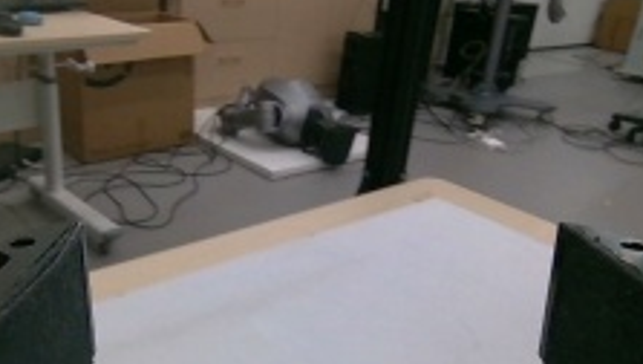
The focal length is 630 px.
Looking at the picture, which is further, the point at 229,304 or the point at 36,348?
the point at 229,304

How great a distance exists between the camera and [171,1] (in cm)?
286.7

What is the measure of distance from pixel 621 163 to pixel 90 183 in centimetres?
243.9

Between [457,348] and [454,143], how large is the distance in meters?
2.773

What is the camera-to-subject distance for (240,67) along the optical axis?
10.640ft

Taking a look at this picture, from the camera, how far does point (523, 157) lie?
3.086 meters

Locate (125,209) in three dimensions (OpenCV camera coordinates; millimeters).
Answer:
(-673, 94, 2087)

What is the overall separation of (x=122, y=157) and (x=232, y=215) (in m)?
0.675

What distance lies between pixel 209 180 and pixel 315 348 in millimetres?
2005

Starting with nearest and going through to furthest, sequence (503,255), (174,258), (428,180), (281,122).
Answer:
(174,258), (503,255), (428,180), (281,122)

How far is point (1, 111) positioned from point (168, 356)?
66.36 inches

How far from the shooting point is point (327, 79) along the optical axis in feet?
12.052

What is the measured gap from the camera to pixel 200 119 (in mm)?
2944

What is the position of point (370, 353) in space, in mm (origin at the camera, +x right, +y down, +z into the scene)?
(34, 122, 443)

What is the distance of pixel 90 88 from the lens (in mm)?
2329

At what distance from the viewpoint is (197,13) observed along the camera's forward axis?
9.763ft

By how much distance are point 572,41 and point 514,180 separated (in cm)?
318.0

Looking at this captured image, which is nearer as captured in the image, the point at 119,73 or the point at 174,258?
the point at 174,258

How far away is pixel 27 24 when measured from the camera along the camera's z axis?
1.535 metres

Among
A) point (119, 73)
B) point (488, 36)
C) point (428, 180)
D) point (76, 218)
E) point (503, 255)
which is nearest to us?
point (503, 255)

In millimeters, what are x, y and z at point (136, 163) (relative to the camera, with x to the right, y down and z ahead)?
(-750, -75, 2484)

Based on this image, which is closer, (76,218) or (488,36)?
(76,218)

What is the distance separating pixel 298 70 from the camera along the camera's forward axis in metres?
3.506
